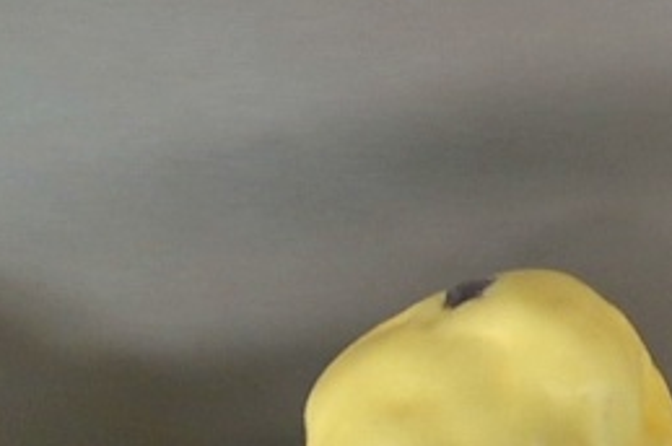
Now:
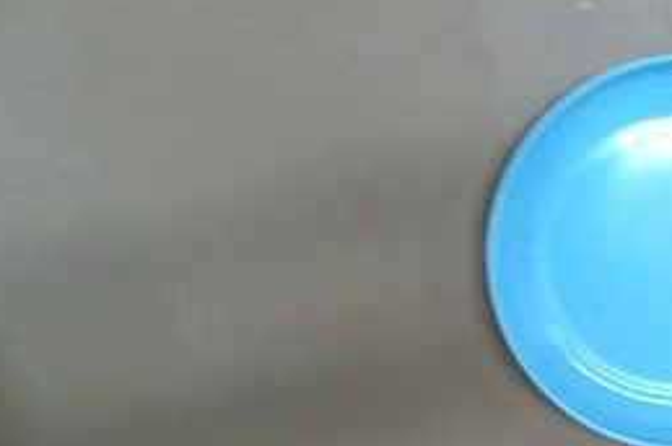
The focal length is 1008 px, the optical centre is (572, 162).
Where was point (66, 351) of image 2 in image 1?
[272, 438]
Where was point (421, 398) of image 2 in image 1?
out of view
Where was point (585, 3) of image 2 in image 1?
out of view
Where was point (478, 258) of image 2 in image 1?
out of view
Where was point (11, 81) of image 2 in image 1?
out of view
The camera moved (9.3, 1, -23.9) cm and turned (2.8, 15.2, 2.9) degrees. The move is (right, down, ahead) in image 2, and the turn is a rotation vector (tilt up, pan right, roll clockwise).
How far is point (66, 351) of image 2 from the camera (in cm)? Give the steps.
In image 1: (272, 438)
Lens distortion: small
With the camera's turn undone = (272, 438) rotated by (-2.8, -15.2, -2.9) degrees = (-42, 555)
Shift in y = 555 - 351 = 204 px
Pixels from centre = 555 - 162 = 393 px
Depth = (focal length · move down - pixels from centre · move ahead) / shift = (1008 · 1 - 393 · (-23.9)) / 204 = (1008 - (-9392.7)) / 204 = 10400.7 / 204 = 51.0 cm
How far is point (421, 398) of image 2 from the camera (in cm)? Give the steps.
In image 1: out of view, so can't triangulate
Estimated depth ≈ 51.8 cm
